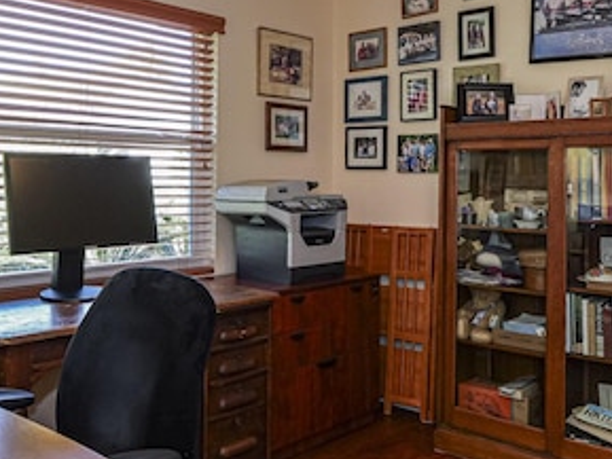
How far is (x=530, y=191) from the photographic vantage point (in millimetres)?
2954

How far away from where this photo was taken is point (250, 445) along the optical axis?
9.43 ft

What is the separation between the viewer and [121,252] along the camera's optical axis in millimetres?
3178

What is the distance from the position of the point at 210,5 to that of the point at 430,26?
3.96ft

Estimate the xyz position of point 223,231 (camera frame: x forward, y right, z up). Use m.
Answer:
(3.50, -0.42, 0.00)

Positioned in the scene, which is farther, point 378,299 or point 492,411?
point 378,299

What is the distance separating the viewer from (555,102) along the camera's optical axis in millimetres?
2962

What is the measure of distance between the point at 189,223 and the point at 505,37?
189 cm

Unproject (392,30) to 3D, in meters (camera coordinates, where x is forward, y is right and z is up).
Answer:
(3.72, 0.51, 1.17)

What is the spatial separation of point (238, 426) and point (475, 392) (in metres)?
1.12

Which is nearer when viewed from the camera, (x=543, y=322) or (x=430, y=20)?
(x=543, y=322)

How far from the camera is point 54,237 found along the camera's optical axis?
2643mm

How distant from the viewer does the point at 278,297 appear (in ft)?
9.94

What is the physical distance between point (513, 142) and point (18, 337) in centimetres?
210

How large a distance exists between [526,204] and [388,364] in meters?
1.29

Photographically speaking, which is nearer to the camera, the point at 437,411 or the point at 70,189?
the point at 70,189

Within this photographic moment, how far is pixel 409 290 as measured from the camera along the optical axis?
3.66m

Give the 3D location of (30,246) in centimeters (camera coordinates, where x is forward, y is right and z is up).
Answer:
(258, -102, -5)

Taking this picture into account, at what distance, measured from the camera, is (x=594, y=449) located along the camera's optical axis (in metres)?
2.72

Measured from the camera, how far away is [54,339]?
229 centimetres

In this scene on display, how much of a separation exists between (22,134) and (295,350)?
1.52 m
